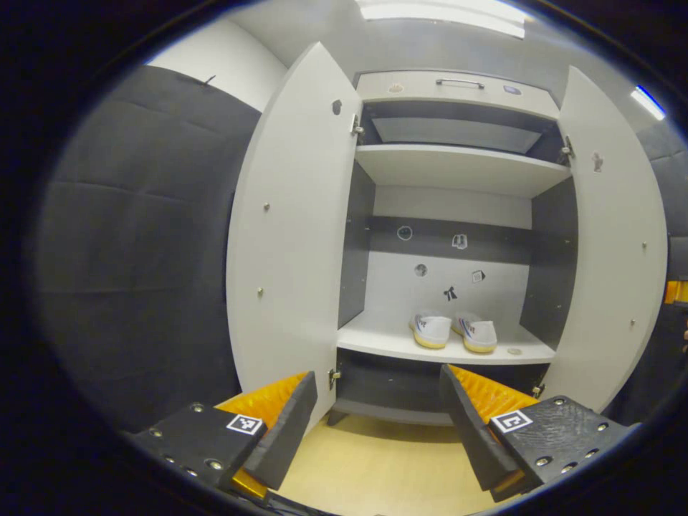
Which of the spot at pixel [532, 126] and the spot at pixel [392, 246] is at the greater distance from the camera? The spot at pixel [392, 246] is the farther one.
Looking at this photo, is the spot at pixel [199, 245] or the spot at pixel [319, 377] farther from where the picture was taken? It's the spot at pixel [199, 245].
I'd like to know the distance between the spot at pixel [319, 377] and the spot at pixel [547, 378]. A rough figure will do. The distance is about 0.50 m.
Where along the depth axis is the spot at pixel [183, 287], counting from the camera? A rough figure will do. Roughly 0.81 m.
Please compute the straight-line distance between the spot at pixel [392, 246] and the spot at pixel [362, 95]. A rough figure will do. That's roughly 0.49 m.
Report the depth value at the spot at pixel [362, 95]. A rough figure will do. Depth: 0.43 m.
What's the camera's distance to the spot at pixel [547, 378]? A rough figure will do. 0.28 m, roughly.
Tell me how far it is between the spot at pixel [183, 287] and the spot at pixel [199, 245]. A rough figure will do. roughly 0.22 m
